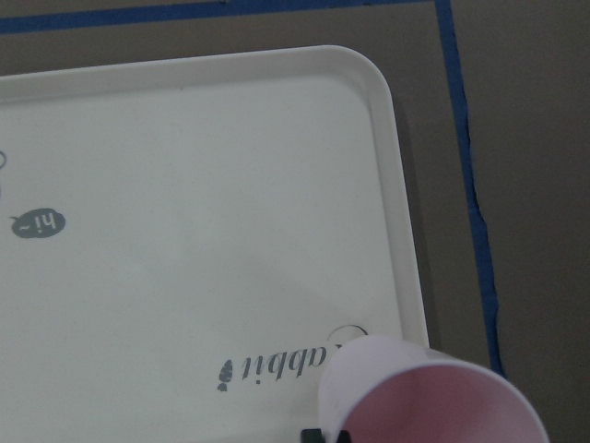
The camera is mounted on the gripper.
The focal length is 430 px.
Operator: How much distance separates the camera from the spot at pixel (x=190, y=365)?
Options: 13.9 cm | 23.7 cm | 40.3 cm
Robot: 23.7 cm
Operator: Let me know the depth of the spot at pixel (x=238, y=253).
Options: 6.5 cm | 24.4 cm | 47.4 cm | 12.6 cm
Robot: 24.4 cm
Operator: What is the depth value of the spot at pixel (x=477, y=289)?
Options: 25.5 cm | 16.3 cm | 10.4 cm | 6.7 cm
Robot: 25.5 cm
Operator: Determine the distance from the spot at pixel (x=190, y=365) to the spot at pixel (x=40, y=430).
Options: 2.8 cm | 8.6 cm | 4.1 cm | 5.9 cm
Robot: 8.6 cm
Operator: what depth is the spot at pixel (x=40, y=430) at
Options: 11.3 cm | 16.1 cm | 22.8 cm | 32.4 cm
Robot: 22.8 cm
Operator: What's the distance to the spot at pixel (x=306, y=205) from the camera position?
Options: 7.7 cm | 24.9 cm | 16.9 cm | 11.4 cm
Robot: 24.9 cm
